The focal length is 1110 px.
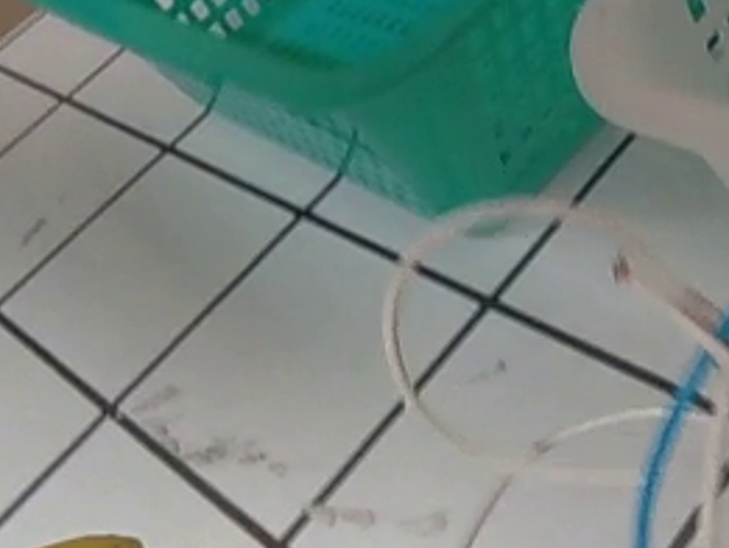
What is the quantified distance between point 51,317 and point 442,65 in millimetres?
223

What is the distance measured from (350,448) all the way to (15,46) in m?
0.392

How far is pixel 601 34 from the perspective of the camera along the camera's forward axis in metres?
0.252

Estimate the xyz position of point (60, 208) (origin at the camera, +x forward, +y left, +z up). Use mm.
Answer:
(500, 134, 30)

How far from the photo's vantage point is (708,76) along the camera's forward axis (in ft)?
0.900

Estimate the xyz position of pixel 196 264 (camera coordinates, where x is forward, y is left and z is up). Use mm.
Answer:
(434, 64, 4)

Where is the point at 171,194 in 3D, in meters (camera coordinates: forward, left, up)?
(0.473, 0.080, 0.034)

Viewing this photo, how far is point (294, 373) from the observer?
375 mm

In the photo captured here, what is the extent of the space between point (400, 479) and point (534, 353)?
0.181 ft

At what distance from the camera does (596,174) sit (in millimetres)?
376

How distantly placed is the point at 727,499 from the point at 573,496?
0.041 metres

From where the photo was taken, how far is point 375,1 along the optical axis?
0.498 m

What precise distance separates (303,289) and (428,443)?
0.294ft

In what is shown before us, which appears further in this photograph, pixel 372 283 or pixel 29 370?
pixel 29 370

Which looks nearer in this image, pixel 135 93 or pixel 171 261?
pixel 171 261

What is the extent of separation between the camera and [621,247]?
333 millimetres

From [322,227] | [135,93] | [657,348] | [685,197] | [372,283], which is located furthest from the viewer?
[135,93]

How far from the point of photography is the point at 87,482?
38.2 cm

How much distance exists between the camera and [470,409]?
33.5 cm

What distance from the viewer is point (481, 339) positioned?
1.151 ft

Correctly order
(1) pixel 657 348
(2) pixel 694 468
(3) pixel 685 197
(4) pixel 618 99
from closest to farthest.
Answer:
(4) pixel 618 99 < (2) pixel 694 468 < (1) pixel 657 348 < (3) pixel 685 197

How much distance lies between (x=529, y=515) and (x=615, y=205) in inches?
4.45

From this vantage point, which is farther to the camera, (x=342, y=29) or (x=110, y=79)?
(x=110, y=79)
